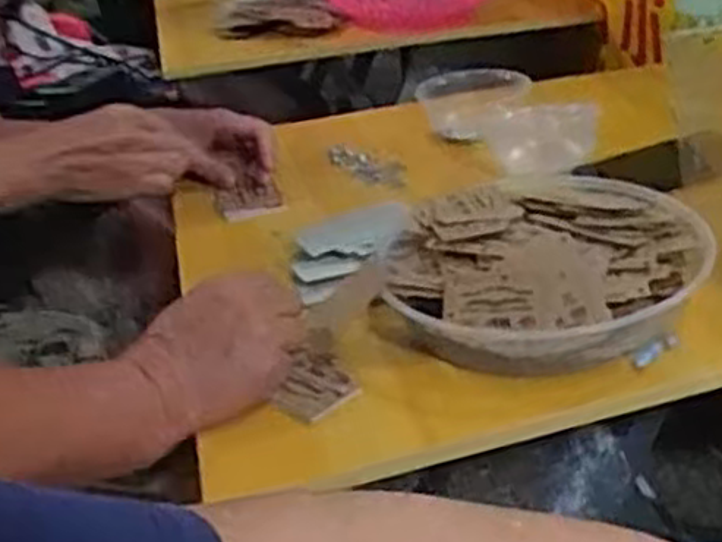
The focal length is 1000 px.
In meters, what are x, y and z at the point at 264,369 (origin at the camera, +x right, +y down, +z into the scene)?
(-0.060, 0.063, 0.668)

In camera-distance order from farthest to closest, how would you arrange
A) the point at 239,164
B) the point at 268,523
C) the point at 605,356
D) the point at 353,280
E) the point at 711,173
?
the point at 239,164 → the point at 711,173 → the point at 353,280 → the point at 605,356 → the point at 268,523

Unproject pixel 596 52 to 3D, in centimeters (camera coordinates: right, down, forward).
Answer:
(42.8, -40.0, 178.8)

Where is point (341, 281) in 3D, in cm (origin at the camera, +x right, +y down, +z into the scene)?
(-1.3, 0.8, 78.4)

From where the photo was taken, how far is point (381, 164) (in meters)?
1.09

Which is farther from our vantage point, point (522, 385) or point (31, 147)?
point (31, 147)

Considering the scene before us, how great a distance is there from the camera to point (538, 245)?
0.69m

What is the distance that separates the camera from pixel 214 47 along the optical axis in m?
1.84

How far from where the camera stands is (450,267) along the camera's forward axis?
702 mm

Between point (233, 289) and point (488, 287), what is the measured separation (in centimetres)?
16.3

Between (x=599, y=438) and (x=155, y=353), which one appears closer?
(x=155, y=353)

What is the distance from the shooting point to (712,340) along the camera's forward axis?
0.64 meters

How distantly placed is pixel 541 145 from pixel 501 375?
413 mm

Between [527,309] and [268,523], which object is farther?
[527,309]

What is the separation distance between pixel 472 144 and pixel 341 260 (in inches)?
13.13

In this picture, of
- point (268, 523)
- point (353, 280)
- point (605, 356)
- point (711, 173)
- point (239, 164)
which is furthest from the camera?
point (239, 164)

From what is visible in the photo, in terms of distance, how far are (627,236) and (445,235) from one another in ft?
0.44

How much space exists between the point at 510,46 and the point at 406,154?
738mm

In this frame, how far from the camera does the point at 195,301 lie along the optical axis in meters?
0.66

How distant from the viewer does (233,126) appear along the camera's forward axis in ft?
3.53

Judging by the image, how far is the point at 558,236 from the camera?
68.4 centimetres

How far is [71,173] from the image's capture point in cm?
95.2

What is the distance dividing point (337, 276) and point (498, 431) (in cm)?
23.5
